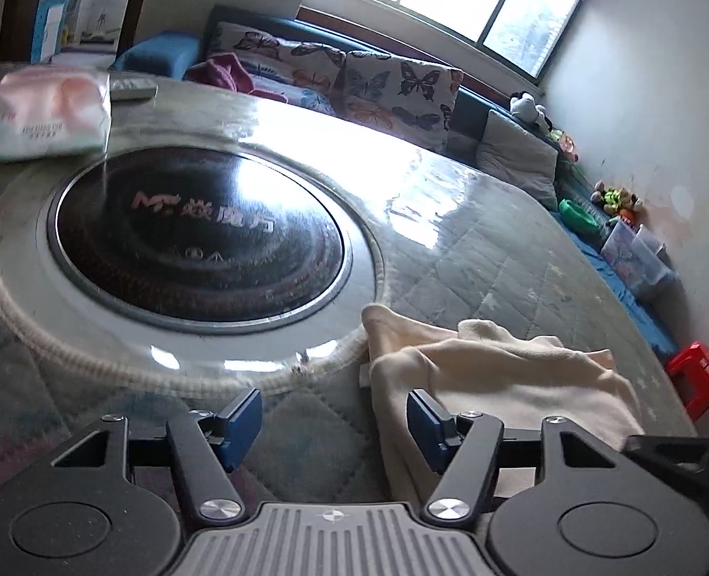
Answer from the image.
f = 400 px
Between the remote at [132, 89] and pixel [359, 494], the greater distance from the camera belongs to the remote at [132, 89].
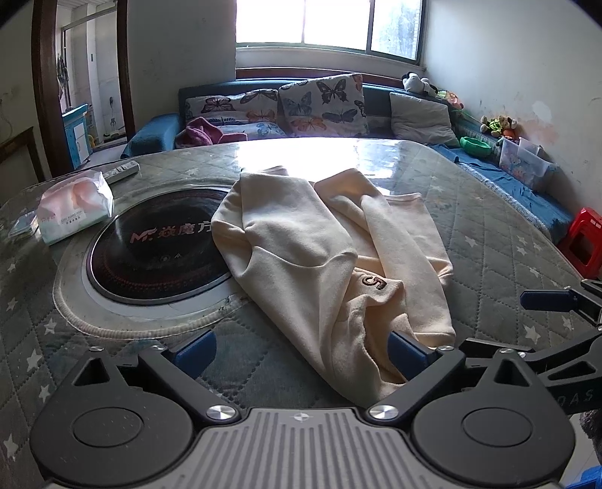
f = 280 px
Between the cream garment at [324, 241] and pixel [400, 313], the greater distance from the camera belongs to the cream garment at [324, 241].
